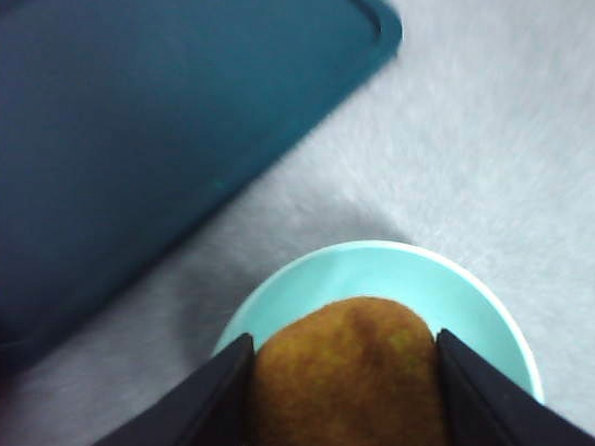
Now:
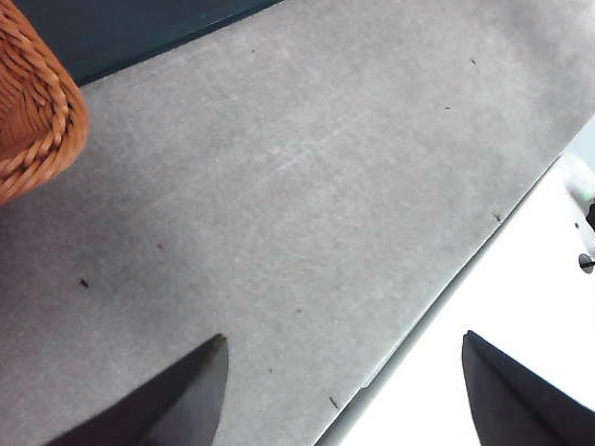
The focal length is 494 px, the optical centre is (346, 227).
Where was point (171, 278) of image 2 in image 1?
out of view
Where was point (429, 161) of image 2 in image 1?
out of view
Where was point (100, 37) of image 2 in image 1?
[85, 263]
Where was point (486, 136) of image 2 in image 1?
out of view
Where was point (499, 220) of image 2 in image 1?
out of view
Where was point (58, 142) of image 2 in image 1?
out of view
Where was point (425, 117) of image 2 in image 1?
[588, 233]
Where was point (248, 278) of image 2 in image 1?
out of view
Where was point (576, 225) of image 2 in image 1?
out of view
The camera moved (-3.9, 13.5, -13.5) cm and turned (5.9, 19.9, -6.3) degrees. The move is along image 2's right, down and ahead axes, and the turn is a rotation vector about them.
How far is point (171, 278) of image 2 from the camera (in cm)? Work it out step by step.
Same point in image 1: out of view, so can't triangulate
Depth by eye ≈ 28.5 cm
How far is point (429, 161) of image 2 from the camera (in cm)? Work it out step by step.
Same point in image 1: out of view, so can't triangulate
Depth by eye ≈ 41.4 cm
